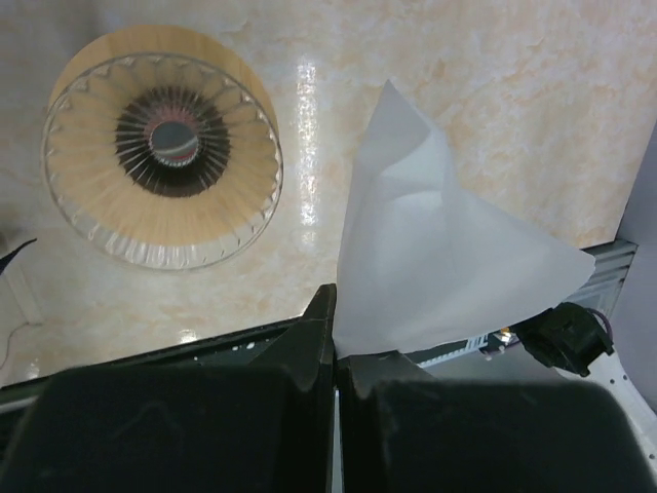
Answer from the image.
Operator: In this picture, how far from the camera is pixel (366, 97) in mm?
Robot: 409 millimetres
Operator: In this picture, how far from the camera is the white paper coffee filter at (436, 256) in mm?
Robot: 118 millimetres
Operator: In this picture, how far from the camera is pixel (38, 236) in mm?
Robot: 340 millimetres
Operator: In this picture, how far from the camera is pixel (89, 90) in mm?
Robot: 197 millimetres
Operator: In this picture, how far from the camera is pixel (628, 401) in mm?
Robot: 514 millimetres
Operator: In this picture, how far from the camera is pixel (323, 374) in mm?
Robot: 74 millimetres
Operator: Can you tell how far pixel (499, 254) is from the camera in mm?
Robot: 129 millimetres
